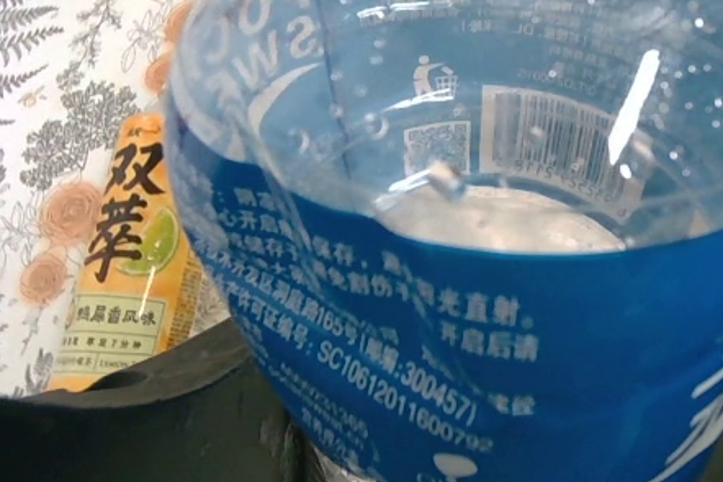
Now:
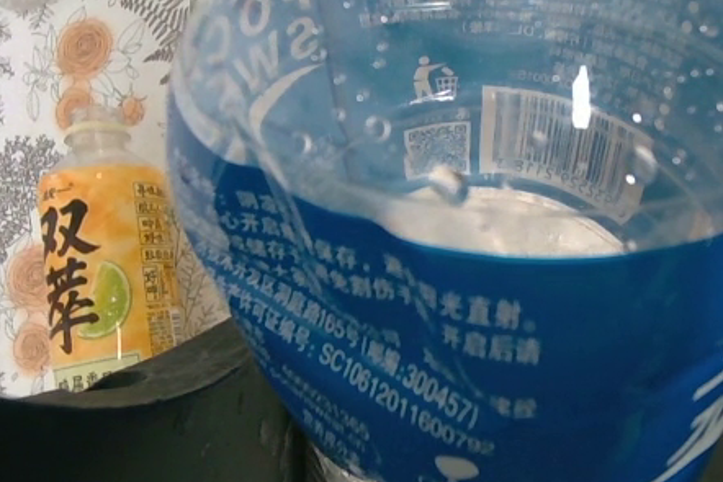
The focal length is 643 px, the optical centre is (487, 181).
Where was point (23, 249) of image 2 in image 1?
[70, 182]
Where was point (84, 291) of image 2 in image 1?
[136, 228]
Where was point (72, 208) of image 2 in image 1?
[153, 150]
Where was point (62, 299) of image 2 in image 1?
[113, 230]
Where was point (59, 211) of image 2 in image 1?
[139, 149]
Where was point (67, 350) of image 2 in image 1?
[101, 279]
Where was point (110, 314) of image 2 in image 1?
[150, 258]
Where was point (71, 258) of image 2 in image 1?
[135, 195]
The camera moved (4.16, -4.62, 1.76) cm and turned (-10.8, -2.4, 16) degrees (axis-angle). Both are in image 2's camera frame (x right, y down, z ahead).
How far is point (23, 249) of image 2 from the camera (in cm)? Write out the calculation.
Same point in image 1: (70, 182)
Lens distortion: small
With the camera's turn undone = (70, 182) rotated by (10.8, 2.4, -16) degrees = (106, 172)
Shift in x = 106 − 23 = 83 px
Pixels from centre = 106 − 487 = -381 px
Depth = (focal length × move right − pixels from centre × move ahead) ÷ shift = (643 × 4.16 − (-381) × 1.76) ÷ 83 = (2674.88 − (-670.56)) ÷ 83 = 3345.44 ÷ 83 = 40.3 cm
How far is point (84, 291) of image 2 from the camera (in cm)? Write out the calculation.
Same point in image 1: (136, 228)
Lens distortion: small
With the camera's turn undone = (136, 228) rotated by (10.8, 2.4, -16) degrees = (182, 197)
Shift in x = 182 − 84 = 98 px
Pixels from centre = 182 − 487 = -305 px
Depth = (focal length × move right − pixels from centre × move ahead) ÷ shift = (643 × 4.16 − (-305) × 1.76) ÷ 98 = (2674.88 − (-536.8)) ÷ 98 = 3211.68 ÷ 98 = 32.8 cm
